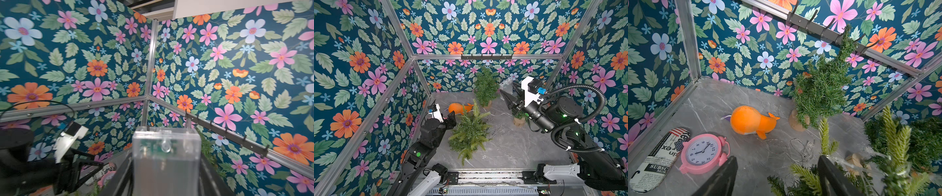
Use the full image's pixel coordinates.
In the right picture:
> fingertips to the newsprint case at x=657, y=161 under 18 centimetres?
nope
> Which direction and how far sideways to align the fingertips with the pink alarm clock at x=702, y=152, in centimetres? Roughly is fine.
left: 24 centimetres
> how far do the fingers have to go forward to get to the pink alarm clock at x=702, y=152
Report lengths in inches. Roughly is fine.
7 inches
